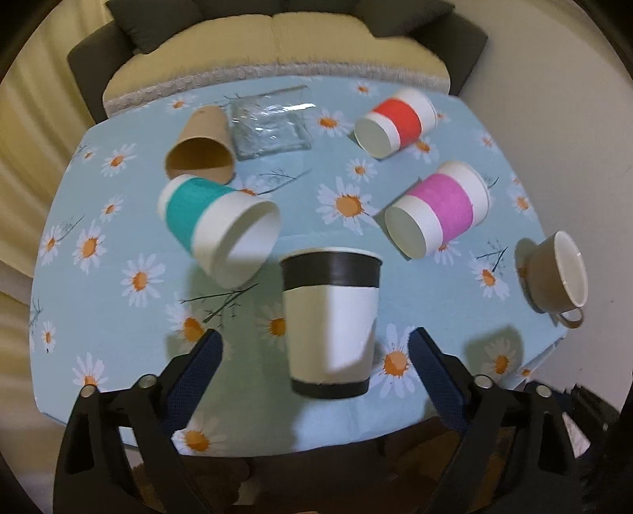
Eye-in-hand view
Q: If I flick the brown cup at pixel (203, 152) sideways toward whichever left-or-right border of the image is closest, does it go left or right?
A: Left.
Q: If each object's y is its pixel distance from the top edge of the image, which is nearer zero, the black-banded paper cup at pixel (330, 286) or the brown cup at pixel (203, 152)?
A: The brown cup.
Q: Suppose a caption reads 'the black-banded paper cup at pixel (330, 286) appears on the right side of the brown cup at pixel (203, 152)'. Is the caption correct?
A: Yes.
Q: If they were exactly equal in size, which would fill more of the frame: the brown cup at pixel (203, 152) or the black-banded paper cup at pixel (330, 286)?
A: The black-banded paper cup.
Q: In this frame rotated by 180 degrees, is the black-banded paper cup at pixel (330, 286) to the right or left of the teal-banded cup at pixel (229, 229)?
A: Left.
